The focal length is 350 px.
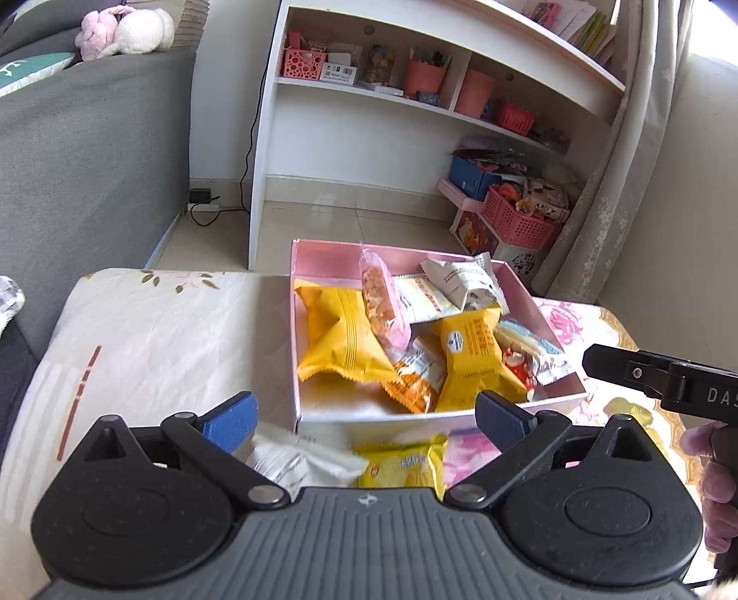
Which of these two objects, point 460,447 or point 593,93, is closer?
point 460,447

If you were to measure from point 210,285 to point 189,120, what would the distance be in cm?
76.4

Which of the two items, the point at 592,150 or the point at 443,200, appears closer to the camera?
the point at 592,150

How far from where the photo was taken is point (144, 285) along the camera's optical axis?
286 mm

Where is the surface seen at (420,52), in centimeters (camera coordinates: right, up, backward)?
(15.6, 75.1, -77.0)

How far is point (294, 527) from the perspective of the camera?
51mm

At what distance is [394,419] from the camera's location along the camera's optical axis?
20.2 cm

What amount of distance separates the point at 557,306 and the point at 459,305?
0.208 m

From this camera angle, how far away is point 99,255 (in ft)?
1.404

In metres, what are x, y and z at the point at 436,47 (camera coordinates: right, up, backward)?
(0.205, 0.776, -0.762)

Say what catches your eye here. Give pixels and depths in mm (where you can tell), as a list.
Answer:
- grey sofa (92,153): 339 mm
- pink box (415,420): 207 mm
- white packet (295,457)
- large yellow pouch (342,342): 243 mm
- white wrapper (461,277): 329 mm
- yellow packet (401,462): 203 mm

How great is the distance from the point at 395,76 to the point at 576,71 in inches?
20.43

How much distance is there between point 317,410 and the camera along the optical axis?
241 millimetres

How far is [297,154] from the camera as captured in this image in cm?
101.8

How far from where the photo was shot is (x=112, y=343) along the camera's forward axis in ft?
0.760

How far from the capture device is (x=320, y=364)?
0.773ft

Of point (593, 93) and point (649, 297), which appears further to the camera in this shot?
point (649, 297)

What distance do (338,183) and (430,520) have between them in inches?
45.96
